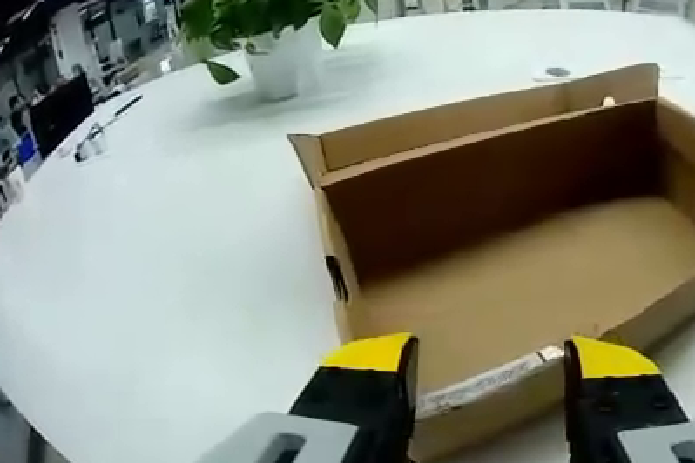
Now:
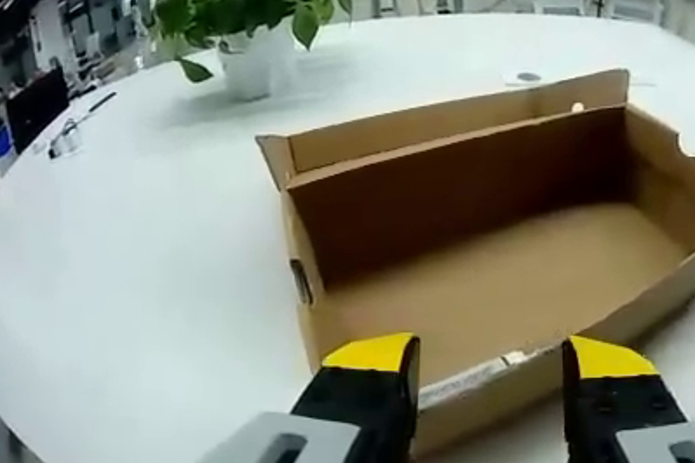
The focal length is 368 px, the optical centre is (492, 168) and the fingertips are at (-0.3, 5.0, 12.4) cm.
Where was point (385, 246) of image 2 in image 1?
[418, 243]
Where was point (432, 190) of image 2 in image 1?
[464, 187]
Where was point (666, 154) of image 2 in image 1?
out of view
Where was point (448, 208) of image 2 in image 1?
[479, 204]
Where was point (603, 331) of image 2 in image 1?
[638, 326]
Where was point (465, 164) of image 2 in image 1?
[495, 160]
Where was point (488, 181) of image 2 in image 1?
[519, 177]
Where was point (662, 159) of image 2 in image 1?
[693, 152]
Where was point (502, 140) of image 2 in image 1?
[533, 135]
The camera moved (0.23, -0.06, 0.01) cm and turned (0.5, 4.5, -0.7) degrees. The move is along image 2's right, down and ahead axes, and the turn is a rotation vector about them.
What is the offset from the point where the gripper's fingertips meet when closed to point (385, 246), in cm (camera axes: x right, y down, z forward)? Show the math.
In image 1: (418, 243)
Lens distortion: small
Corrected for the turn = (418, 243) rotated by (-0.5, -4.5, 0.7) degrees = (386, 247)
Disparity in x = 386 - 385 = 1 px, too small to triangulate
Depth by eye ≈ 26.3 cm
Right of the camera ≈ -8.0 cm
Down from the camera ≈ 5.8 cm
From the fingertips = (right, down, depth) - fingertips = (-8.0, 5.8, 26.3) - (-0.3, 5.0, 12.4) = (-7.7, 0.8, 13.9) cm
Between the fingers? no
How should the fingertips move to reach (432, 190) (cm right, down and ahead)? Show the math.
In image 1: (464, 187)
Lens distortion: small
Corrected for the turn = (464, 187) rotated by (-0.5, -4.5, 0.7) degrees = (434, 190)
Disparity in x = 434 - 432 = 2 px, too small to triangulate
Depth by eye ≈ 26.1 cm
Right of the camera = (x - centre x) × depth / focal length = (432 - 492) × 26.1 / 368 = -4.3 cm
Down from the camera = (y - centre y) × depth / focal length = (190 - 168) × 26.1 / 368 = 1.6 cm
From the fingertips = (right, down, depth) - fingertips = (-4.3, 1.6, 26.1) - (-0.3, 5.0, 12.4) = (-4.0, -3.4, 13.7) cm
Between the fingers? no
